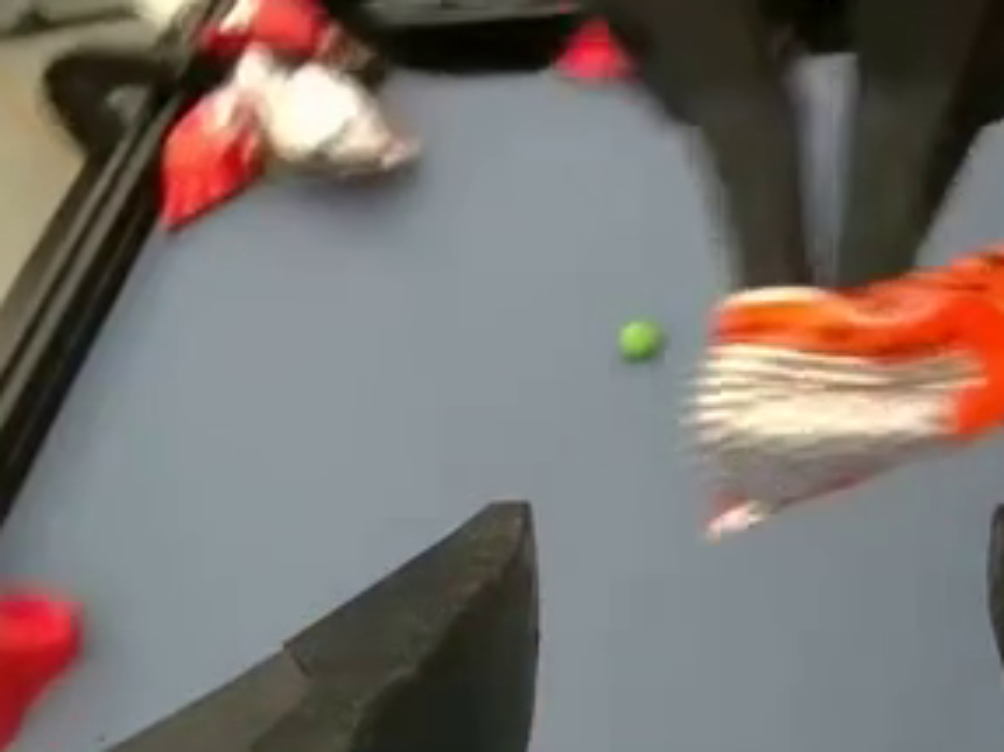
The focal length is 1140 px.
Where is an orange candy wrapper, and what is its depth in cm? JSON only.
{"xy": [862, 379], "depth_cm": 13.2}
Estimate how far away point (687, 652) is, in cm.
29.6
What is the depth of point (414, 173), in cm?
46.1
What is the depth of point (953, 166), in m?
0.178
